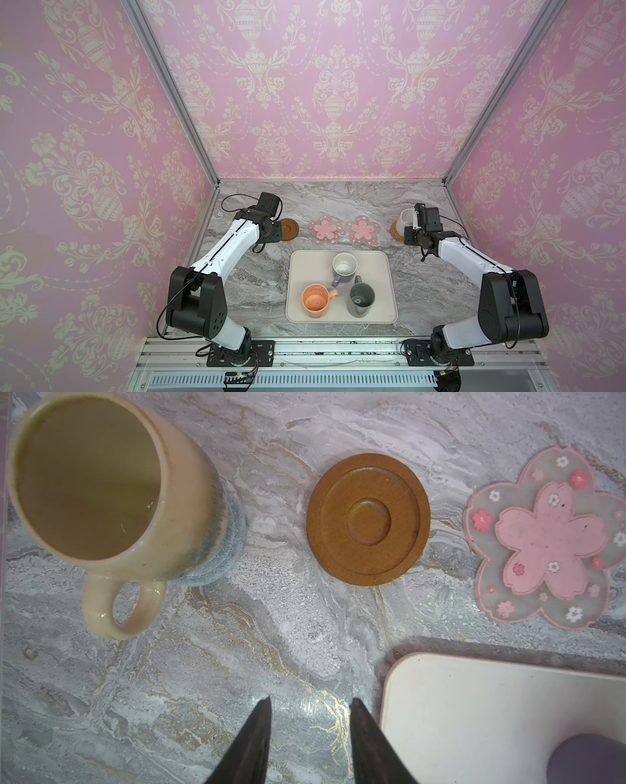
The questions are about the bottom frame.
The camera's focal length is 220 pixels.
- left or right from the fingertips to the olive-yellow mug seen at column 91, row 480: Left
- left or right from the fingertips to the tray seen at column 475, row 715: Right
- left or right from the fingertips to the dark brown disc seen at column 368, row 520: Right
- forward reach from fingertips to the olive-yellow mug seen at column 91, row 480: 98 mm
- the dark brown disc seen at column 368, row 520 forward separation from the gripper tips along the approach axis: 141 mm
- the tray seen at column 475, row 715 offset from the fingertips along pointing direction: 71 mm
